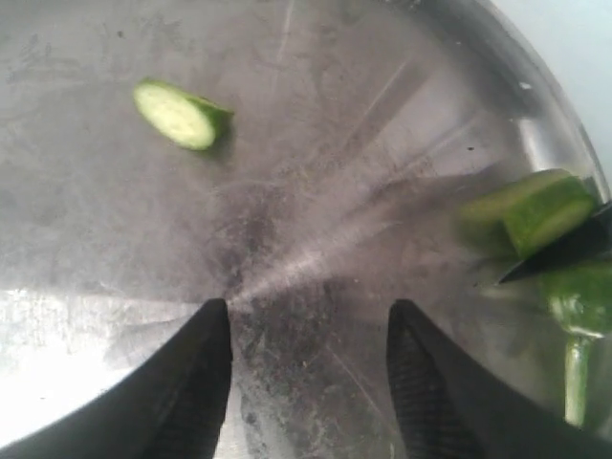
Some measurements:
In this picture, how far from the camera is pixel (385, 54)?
15.5 centimetres

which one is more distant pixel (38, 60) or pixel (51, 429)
pixel (38, 60)

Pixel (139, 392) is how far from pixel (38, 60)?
10.9 centimetres

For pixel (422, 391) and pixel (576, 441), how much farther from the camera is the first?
2.9 centimetres

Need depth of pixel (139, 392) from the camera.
7.6 centimetres

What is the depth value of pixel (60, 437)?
6.3 centimetres

